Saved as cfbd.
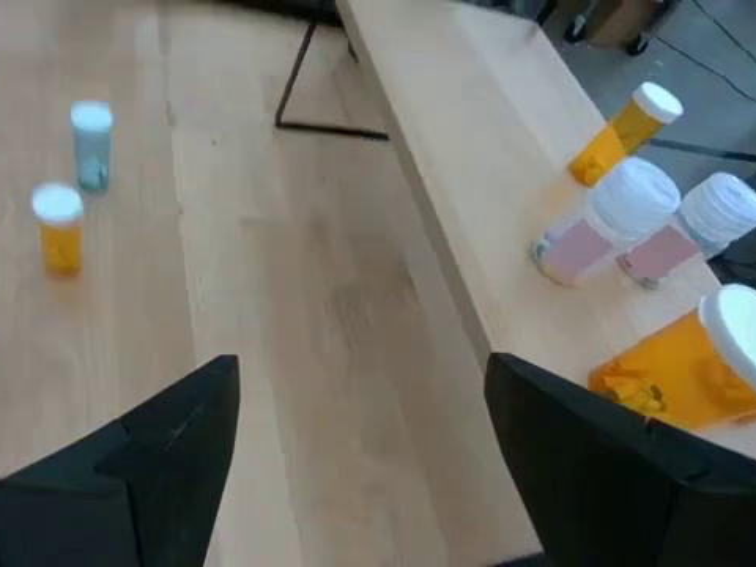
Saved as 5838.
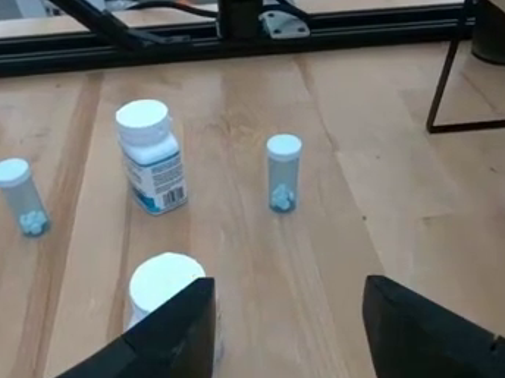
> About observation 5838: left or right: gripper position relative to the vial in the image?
Right
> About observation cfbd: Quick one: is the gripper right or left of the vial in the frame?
Left
